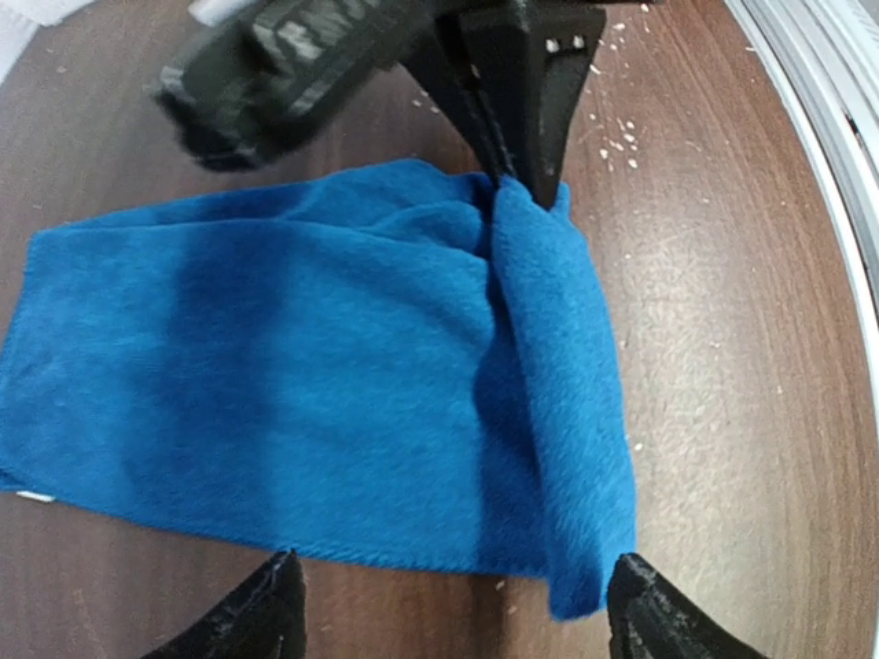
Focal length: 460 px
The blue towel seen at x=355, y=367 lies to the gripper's left.
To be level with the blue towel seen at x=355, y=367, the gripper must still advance 73 millimetres.
